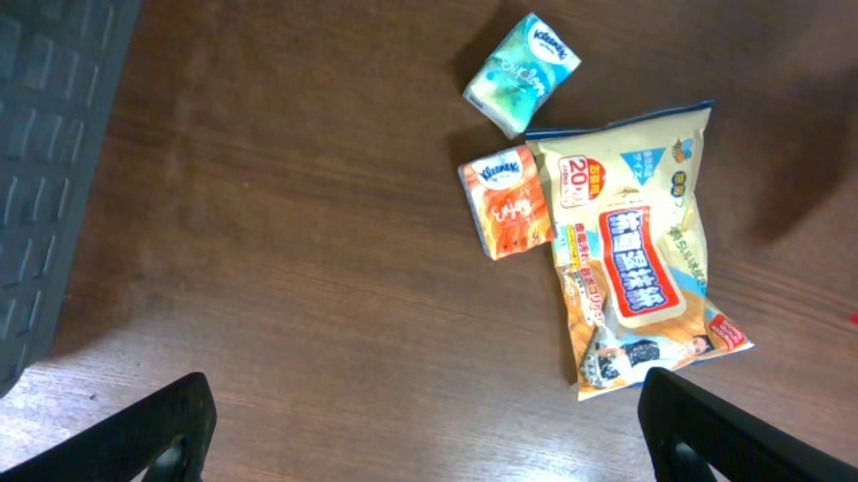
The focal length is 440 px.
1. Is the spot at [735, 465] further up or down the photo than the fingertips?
Down
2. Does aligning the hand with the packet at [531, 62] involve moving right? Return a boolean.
True
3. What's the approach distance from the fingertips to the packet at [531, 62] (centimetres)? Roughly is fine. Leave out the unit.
27
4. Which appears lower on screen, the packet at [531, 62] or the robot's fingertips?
The robot's fingertips
